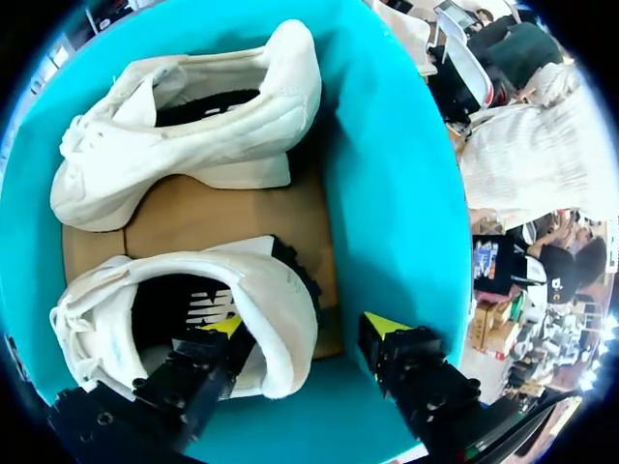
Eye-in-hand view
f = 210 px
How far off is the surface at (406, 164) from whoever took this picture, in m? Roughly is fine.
0.08 meters
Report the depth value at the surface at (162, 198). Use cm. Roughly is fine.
15 centimeters
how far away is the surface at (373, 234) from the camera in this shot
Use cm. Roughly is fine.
12 centimeters
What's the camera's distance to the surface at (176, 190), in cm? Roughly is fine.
16 centimeters
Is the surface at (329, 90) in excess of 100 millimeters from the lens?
Yes
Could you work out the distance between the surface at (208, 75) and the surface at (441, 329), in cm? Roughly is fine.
21 centimeters
